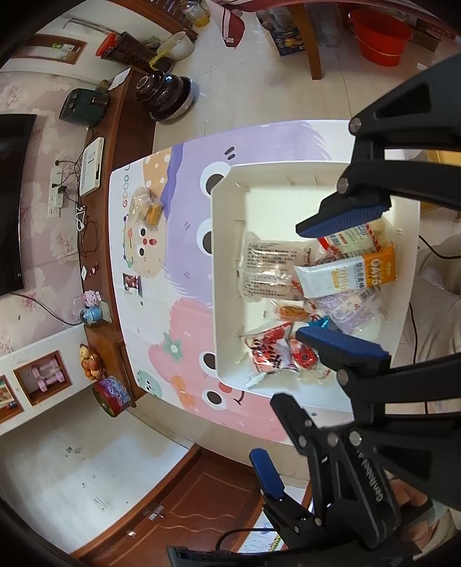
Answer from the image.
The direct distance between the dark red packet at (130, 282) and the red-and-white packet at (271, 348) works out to 36.7 centimeters.
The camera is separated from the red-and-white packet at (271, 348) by 29.9 centimeters.
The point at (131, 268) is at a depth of 47.3 centimeters.
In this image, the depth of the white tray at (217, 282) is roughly 28.9 centimeters.
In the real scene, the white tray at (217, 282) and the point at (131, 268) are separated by 30.1 centimeters, point to point.
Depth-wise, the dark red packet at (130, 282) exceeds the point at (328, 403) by 20.9 centimeters.
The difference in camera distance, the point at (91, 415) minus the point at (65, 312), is 67.2 centimeters.
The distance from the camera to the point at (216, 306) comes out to 29.5 centimeters.
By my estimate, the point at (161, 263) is 42.7 centimeters from the camera.
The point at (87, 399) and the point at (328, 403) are 307.2 centimeters apart.
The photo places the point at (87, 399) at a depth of 196.5 centimeters.
